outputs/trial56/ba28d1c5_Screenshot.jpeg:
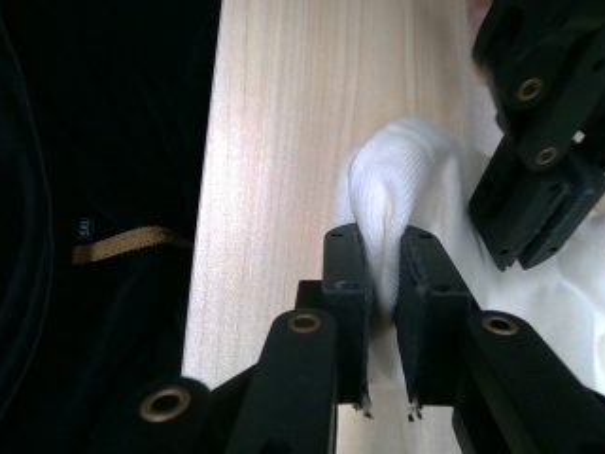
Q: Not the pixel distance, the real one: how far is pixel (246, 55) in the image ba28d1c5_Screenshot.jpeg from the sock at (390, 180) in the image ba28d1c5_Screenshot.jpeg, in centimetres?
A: 11.0
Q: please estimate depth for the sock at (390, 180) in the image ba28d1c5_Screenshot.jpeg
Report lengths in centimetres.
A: 9.7
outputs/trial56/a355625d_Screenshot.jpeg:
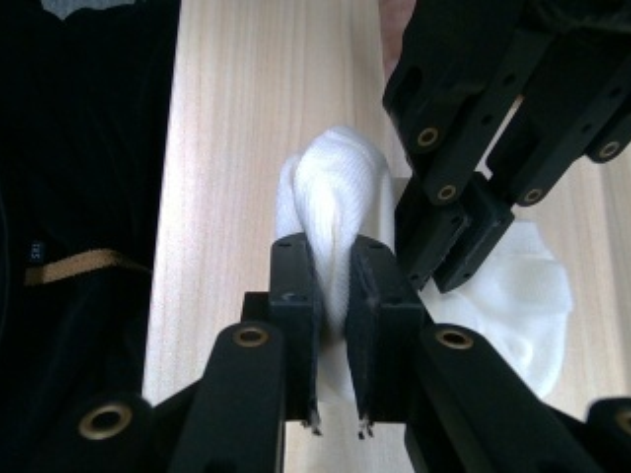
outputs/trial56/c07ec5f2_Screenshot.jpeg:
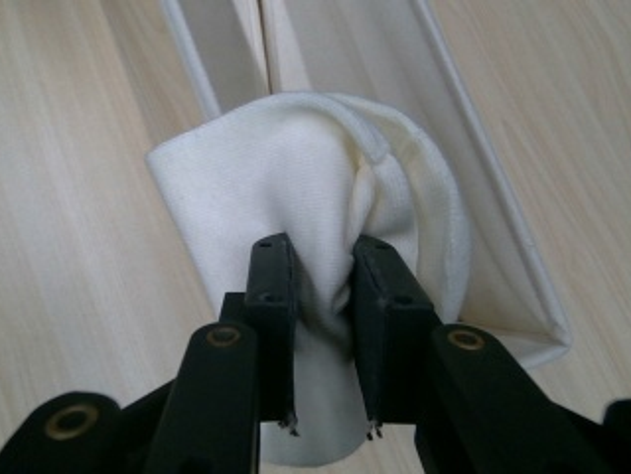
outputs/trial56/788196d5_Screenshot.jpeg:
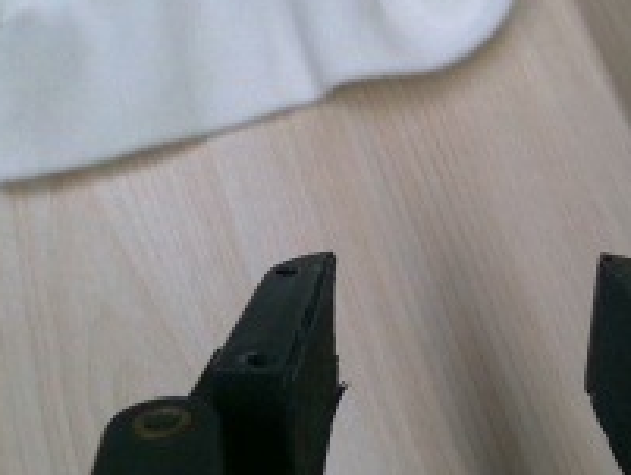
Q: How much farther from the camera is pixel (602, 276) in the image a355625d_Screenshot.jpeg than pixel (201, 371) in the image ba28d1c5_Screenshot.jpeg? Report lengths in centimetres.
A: 5.3
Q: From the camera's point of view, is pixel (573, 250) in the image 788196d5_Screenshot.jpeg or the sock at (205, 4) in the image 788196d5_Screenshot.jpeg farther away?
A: sock at (205, 4) in the image 788196d5_Screenshot.jpeg
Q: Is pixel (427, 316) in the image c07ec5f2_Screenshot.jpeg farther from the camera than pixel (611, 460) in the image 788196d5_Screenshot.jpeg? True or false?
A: False
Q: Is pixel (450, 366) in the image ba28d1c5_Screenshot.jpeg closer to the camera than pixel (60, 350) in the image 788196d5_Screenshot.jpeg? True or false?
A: True
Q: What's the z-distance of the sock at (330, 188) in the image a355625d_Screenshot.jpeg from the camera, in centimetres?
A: 9.5
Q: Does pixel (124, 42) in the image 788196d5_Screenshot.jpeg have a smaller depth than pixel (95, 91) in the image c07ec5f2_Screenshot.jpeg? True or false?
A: True
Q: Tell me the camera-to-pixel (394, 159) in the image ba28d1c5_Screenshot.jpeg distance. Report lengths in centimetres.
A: 10.1
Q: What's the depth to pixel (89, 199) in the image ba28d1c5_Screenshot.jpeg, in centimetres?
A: 26.1
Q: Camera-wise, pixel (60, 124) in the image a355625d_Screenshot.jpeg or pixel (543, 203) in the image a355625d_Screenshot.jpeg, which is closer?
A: pixel (543, 203) in the image a355625d_Screenshot.jpeg
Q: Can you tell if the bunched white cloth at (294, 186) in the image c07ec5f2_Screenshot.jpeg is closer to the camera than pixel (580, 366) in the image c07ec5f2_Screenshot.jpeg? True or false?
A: True
